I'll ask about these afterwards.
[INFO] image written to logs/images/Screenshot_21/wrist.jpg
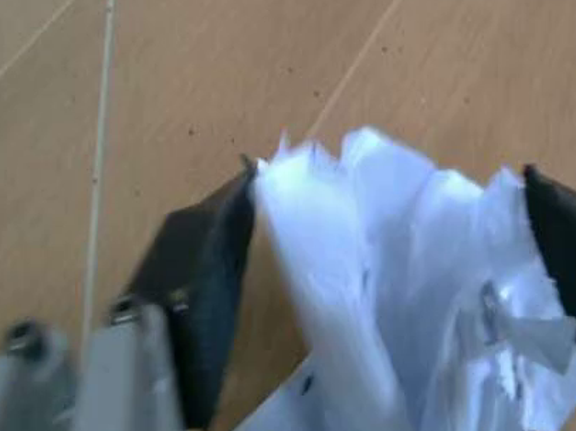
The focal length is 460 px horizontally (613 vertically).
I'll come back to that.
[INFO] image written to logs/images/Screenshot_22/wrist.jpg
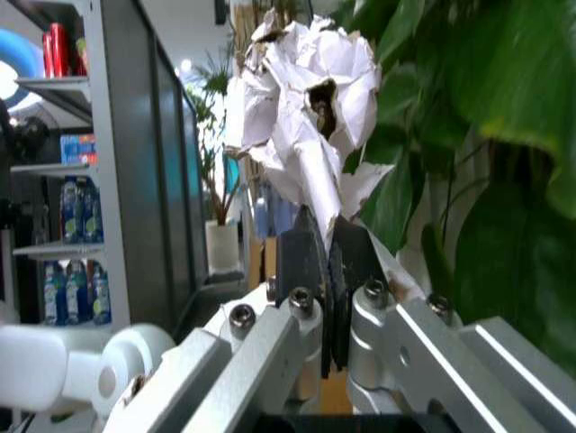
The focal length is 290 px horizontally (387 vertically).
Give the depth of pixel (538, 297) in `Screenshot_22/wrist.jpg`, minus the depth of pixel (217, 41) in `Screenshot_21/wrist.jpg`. 3.7 inches
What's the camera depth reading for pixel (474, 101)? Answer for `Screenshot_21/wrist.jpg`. Around 7.7 inches
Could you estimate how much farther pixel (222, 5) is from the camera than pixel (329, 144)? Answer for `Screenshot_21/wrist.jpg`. Around 1.6 inches
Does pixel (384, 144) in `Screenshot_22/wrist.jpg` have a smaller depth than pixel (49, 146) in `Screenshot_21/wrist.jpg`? No
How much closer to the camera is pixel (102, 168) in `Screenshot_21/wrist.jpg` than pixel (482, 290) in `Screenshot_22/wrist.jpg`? 6.9 inches
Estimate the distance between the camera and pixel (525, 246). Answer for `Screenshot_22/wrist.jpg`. Around 13.9 inches
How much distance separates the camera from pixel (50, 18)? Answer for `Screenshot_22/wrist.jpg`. Around 43.6 inches
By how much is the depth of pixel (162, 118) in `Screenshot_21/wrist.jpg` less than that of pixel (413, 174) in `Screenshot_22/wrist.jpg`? 9.5 inches
